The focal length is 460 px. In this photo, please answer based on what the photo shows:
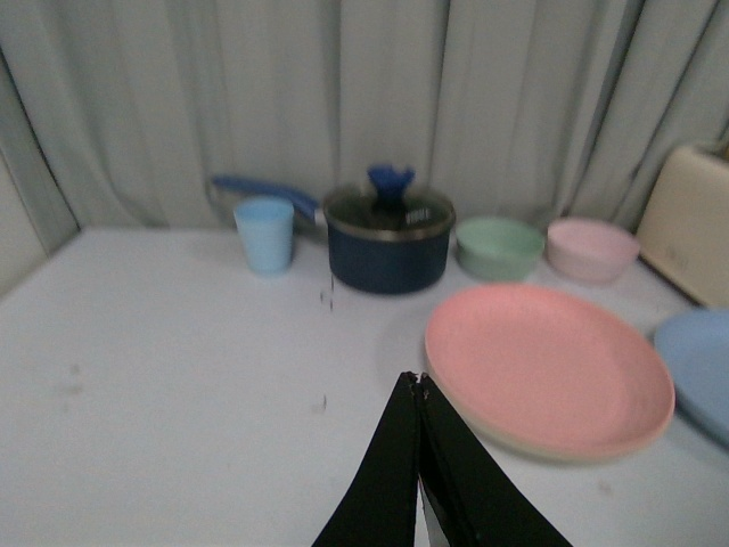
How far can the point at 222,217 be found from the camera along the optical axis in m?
0.682

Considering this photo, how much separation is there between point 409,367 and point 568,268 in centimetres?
29.7

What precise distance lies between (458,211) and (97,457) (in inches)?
21.12

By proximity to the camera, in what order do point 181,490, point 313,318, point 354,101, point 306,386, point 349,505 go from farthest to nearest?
point 354,101, point 313,318, point 306,386, point 181,490, point 349,505

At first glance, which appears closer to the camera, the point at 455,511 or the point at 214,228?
the point at 455,511

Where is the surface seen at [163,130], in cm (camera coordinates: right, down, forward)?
(-26.0, -19.4, 58.7)

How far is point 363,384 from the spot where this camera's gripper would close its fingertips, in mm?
346

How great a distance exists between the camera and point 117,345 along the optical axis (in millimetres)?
483

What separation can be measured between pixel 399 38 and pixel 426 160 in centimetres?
15.9

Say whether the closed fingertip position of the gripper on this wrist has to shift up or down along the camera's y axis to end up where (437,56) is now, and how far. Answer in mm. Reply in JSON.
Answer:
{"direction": "up", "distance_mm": 292}

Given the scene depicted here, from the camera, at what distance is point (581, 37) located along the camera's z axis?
0.544 m

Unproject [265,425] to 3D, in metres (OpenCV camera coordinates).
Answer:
(-0.086, 0.128, 0.399)

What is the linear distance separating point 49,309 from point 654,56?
0.787m

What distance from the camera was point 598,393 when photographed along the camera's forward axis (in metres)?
0.426

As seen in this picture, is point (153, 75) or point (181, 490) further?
point (153, 75)

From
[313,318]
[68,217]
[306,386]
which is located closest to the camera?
[306,386]

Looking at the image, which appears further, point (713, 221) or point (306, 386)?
point (713, 221)

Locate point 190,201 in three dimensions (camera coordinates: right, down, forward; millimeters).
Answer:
(-252, -115, 658)

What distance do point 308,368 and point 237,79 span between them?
0.361m

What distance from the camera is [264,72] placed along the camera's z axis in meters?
0.549

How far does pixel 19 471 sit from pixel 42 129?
0.441 metres

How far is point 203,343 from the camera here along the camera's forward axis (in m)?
0.489

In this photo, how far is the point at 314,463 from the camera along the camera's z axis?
368mm

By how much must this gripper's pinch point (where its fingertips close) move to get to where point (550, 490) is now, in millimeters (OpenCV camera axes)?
(135, 141, 247)

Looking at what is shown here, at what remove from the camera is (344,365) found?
1.515 ft

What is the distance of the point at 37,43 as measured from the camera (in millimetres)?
520

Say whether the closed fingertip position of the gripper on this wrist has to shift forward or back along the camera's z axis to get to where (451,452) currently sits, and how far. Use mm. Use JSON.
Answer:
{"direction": "back", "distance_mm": 28}
